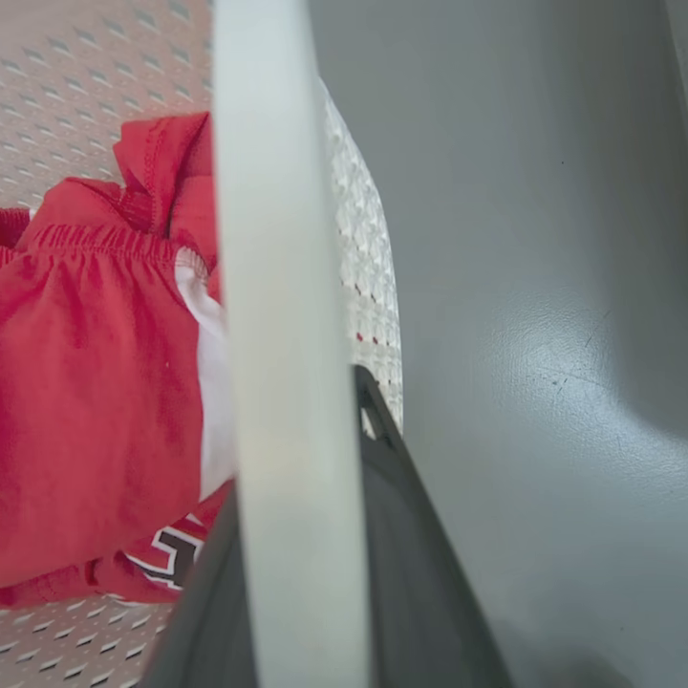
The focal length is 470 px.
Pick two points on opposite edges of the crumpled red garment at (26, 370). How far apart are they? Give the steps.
Physical size ~ 16.8 cm
Endpoints: (17, 208), (41, 604)
Apparent size = sqrt((41 - 17)**2 + (604 - 208)**2) = 397 px
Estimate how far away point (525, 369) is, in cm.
17.5
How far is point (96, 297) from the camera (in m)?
0.14
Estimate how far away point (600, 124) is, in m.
0.17
